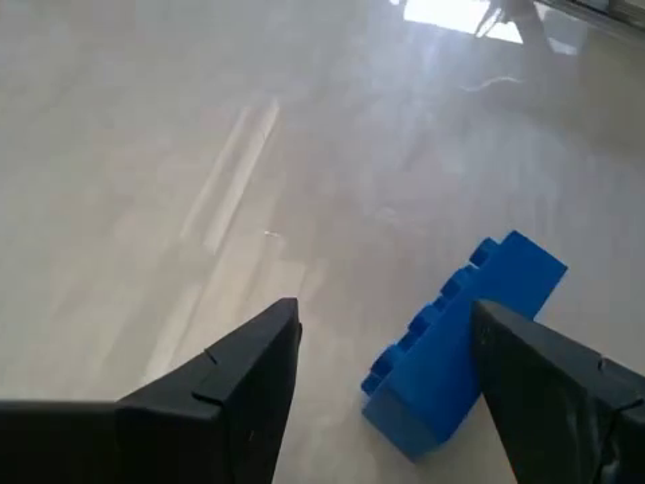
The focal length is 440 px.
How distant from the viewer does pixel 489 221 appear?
169 mm

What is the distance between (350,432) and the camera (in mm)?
121

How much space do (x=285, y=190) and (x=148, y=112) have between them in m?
0.070

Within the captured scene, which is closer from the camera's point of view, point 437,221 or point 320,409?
point 320,409

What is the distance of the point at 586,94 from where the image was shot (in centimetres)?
22.0

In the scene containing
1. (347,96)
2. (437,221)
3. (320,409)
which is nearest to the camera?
(320,409)

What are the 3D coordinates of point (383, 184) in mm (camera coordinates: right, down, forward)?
(25, -23, 174)

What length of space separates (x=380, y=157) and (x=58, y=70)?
0.481 feet

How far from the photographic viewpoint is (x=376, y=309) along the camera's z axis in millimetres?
143

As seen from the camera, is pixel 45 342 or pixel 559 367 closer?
pixel 559 367

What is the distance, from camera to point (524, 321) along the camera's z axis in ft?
0.285

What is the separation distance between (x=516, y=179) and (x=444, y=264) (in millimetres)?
58

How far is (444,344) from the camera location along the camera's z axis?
0.355 ft

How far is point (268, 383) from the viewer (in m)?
0.079

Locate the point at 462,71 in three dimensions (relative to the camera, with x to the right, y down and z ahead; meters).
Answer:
(0.072, -0.087, 0.221)

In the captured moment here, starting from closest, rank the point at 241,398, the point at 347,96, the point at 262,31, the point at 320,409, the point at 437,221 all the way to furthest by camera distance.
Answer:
the point at 241,398 < the point at 320,409 < the point at 437,221 < the point at 347,96 < the point at 262,31

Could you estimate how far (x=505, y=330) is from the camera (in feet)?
0.274

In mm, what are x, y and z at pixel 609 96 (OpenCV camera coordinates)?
(150, -76, 222)

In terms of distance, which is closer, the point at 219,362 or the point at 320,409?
the point at 219,362

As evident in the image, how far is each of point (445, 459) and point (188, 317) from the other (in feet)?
0.282

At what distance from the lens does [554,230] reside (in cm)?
16.9

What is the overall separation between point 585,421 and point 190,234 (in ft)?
0.418

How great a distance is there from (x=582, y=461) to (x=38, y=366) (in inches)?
5.25
